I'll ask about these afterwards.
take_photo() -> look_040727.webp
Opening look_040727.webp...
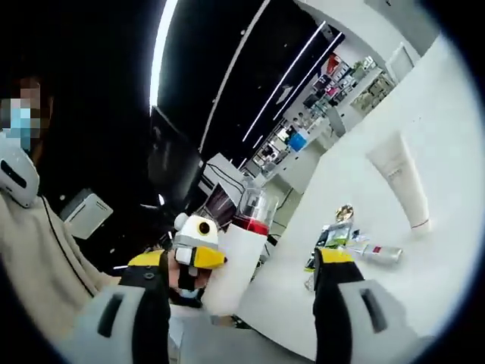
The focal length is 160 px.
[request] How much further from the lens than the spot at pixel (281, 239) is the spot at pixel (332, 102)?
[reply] Roughly 3301 millimetres
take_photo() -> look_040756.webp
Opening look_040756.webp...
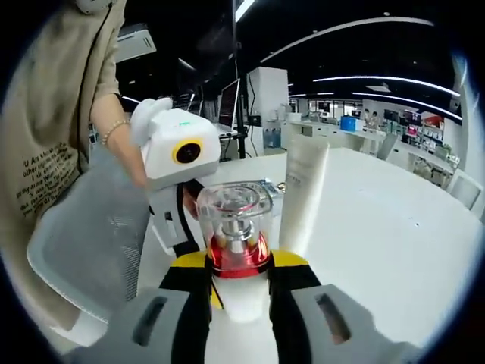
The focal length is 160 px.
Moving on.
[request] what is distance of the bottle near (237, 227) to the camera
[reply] Roughly 83 millimetres
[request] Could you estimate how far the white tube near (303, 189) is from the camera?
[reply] Roughly 149 millimetres
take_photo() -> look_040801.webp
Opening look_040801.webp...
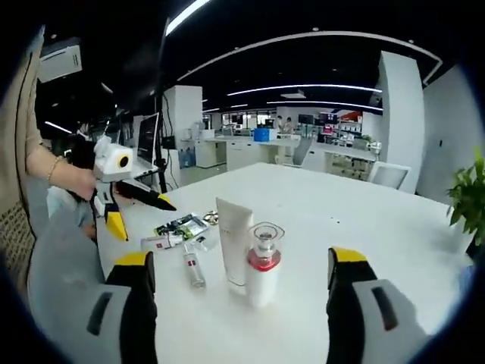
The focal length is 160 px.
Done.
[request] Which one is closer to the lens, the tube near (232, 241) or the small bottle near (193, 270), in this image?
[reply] The tube
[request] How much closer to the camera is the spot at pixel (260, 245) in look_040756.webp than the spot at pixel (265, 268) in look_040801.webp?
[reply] 82 millimetres
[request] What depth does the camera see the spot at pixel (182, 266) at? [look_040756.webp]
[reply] Roughly 81 millimetres
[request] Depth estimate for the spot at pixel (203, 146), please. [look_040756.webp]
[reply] Roughly 131 millimetres
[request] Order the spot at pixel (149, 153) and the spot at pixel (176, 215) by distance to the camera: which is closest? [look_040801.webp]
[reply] The spot at pixel (176, 215)
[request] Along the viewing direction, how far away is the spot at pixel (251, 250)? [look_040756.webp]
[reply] Roughly 89 millimetres
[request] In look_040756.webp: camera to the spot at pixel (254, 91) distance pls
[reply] Roughly 4234 millimetres
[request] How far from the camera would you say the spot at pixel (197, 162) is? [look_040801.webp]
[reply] Roughly 4053 millimetres
